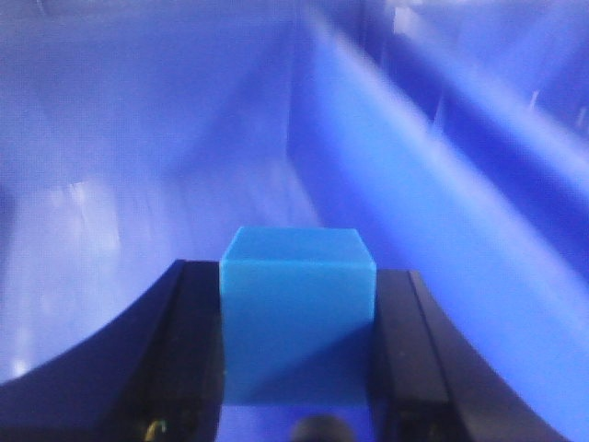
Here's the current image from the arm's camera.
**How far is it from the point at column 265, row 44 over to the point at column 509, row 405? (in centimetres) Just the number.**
38.8

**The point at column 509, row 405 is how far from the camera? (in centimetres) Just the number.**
6.6

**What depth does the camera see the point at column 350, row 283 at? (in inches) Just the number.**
3.6

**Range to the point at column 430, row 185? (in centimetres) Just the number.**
24.3

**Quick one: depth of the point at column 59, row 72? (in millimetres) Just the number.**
375

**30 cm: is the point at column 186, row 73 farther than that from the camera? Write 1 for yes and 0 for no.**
1

